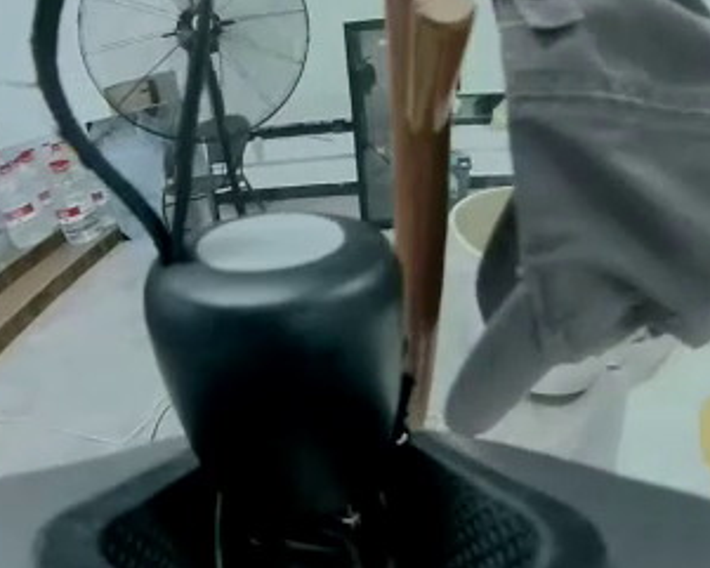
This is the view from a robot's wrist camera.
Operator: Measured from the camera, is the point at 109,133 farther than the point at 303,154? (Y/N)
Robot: N
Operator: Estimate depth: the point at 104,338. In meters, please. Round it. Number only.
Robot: 1.3
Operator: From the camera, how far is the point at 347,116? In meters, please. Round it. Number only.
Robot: 2.3
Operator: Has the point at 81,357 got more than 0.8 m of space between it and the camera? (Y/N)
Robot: Y
